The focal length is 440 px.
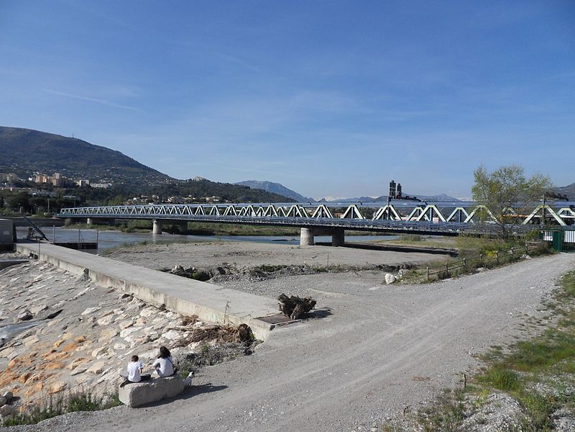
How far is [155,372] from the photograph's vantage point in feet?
24.8

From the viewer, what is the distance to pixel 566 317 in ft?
40.8

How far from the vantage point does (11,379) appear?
38.6 ft

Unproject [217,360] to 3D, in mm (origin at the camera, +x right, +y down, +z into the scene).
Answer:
(-1452, 2987, 9062)

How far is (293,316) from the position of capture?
11758 millimetres

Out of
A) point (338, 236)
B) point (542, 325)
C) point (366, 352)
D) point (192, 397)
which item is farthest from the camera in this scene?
point (338, 236)

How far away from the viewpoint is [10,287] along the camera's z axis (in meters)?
25.6

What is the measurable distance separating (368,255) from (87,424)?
39101 mm

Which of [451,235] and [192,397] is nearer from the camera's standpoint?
[192,397]

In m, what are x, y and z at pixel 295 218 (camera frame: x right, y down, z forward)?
(1.06, 0.35, 61.41)

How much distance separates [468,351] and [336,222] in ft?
154

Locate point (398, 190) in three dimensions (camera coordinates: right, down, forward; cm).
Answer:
(1468, -337, 5781)

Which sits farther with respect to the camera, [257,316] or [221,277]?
[221,277]

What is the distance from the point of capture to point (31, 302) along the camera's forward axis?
67.6 feet

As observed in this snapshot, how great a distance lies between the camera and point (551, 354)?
29.7 feet

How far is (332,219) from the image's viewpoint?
185 ft

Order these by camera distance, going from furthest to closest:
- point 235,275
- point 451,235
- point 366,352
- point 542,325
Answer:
point 451,235 > point 235,275 > point 542,325 > point 366,352

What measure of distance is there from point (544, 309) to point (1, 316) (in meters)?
21.2

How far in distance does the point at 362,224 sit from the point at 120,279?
37334 millimetres

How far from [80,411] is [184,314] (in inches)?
275

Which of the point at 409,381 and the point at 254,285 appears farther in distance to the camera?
the point at 254,285

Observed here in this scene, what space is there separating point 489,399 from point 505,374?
41.4 inches

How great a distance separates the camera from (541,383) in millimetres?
7500
